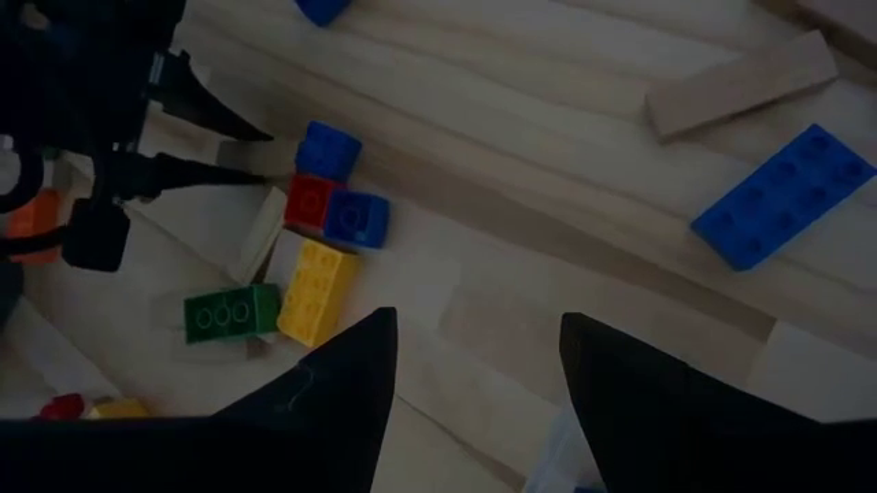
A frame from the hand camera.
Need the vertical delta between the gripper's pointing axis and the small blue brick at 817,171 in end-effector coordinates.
0.020 m up.
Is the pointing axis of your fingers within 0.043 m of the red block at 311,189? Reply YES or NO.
NO.
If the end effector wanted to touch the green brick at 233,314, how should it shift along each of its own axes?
0.145 m left, then 0.085 m down, then 0.157 m forward.
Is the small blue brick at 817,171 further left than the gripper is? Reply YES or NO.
NO.
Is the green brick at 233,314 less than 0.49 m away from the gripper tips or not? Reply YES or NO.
YES.
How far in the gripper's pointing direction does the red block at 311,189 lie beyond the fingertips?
Roughly 0.187 m.
